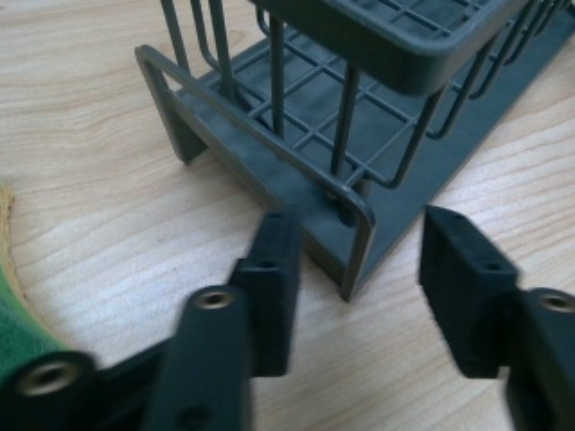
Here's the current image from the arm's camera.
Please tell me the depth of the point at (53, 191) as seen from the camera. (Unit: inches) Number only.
6.5

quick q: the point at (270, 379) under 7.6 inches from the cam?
yes

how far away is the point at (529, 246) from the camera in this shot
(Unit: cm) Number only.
15.5

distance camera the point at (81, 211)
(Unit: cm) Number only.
16.1

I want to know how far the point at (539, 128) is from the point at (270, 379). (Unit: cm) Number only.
17.9

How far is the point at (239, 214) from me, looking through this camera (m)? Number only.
0.161

